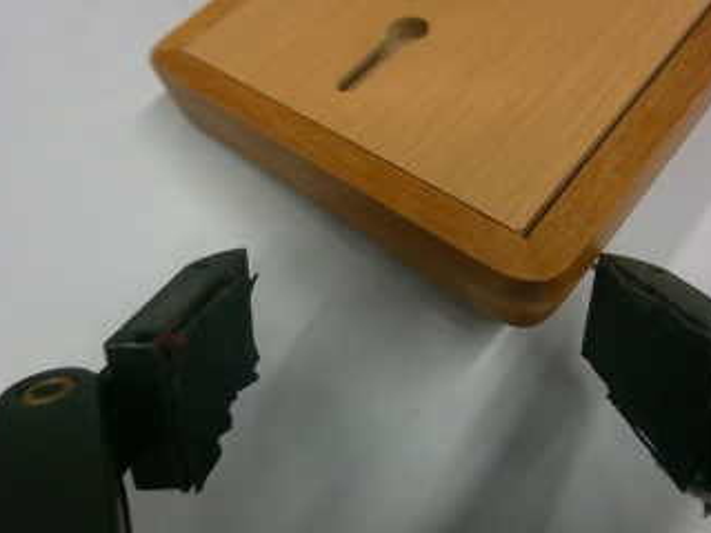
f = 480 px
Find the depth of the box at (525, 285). 8.6 cm
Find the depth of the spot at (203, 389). 7.2 cm
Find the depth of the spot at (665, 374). 6.9 cm
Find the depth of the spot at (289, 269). 12.3 cm
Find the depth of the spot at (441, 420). 10.4 cm
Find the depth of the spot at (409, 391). 10.8 cm
